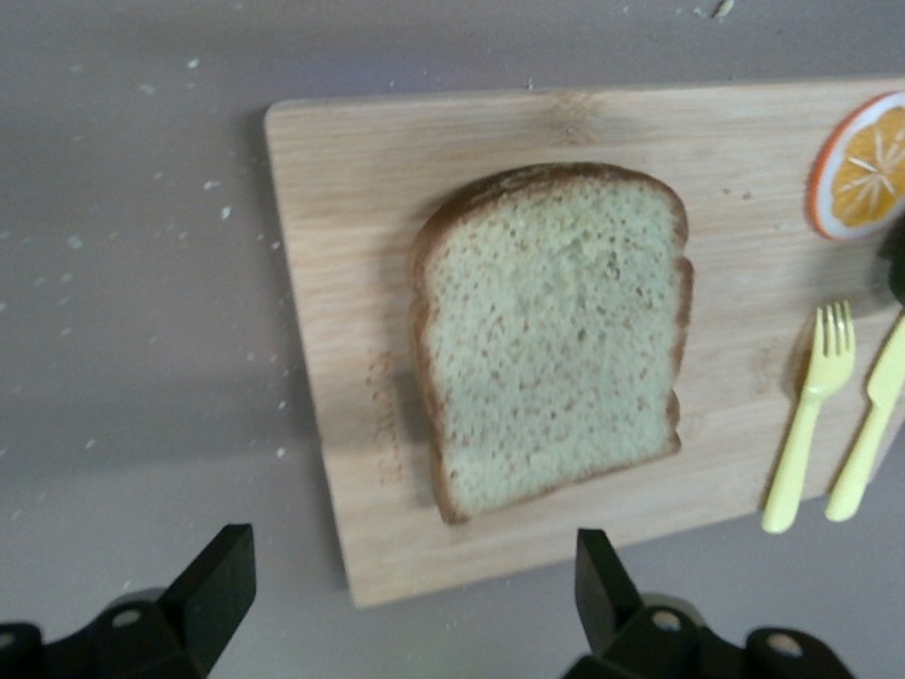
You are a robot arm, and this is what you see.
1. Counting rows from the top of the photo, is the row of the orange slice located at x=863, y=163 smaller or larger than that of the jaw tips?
smaller
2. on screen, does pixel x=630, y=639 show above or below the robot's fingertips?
below
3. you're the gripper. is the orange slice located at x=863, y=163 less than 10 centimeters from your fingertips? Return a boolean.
false
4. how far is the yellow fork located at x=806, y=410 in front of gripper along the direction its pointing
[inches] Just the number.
4.7
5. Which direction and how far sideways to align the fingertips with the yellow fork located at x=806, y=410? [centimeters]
right by 19.5
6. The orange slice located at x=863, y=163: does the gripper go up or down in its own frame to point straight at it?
up
